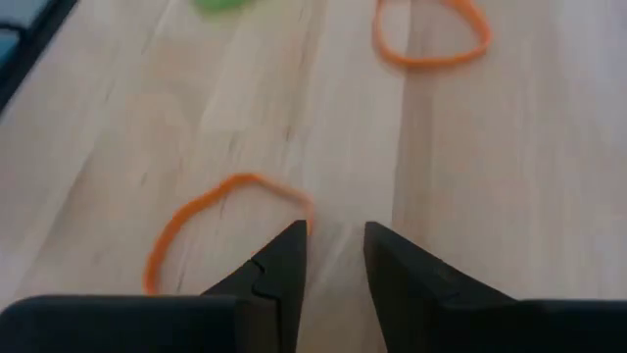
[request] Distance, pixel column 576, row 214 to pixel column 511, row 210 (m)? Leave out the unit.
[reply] 0.024
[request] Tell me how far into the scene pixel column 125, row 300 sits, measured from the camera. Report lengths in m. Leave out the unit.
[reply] 0.035
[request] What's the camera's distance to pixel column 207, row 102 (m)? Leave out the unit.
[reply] 0.153
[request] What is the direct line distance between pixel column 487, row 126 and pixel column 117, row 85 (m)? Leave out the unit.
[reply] 0.180
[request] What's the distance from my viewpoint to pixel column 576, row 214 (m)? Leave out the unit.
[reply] 0.121
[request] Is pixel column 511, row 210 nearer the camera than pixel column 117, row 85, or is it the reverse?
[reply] pixel column 511, row 210
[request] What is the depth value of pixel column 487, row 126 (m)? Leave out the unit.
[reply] 0.139
